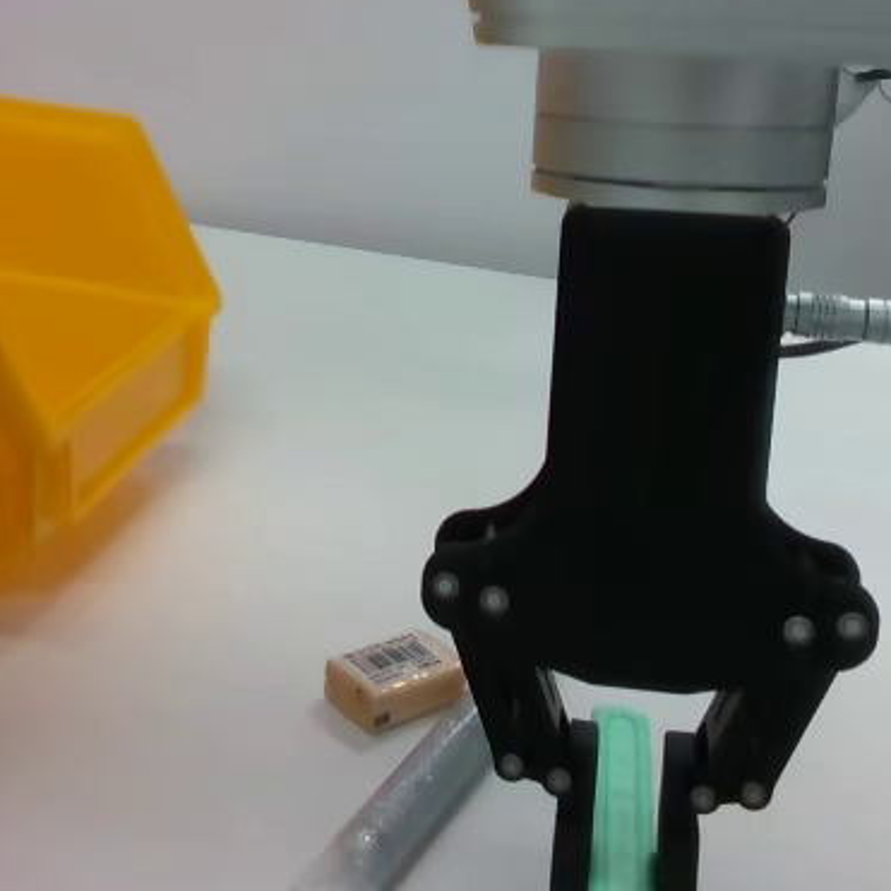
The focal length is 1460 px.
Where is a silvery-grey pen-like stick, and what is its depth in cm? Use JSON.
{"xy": [404, 822], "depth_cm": 32.8}
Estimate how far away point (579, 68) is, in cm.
22.2
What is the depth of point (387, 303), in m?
0.730
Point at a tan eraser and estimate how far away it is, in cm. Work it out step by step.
Position in the image: (395, 676)
Edge pixels: (379, 641), (406, 721)
Size in the image = √((406 − 379)² + (721 − 641)²) = 84 px
Physical size ≈ 2.3 cm
Depth = focal length × physical size ÷ size in the image = 1460 × 2.3 ÷ 84 = 40.0 cm
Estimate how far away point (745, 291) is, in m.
0.227
